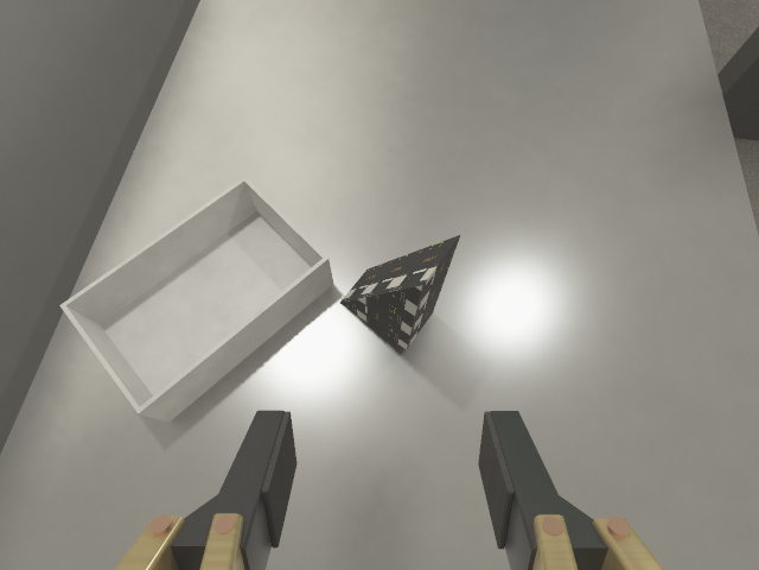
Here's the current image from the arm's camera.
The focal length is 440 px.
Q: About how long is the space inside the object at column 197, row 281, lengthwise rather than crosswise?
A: 225 millimeters
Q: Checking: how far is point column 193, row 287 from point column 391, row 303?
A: 260 millimeters
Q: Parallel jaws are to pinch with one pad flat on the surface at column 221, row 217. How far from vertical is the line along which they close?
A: 90 deg
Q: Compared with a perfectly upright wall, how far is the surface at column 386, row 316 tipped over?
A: 0 deg
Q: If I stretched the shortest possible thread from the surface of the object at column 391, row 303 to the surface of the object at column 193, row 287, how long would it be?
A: 21 millimeters
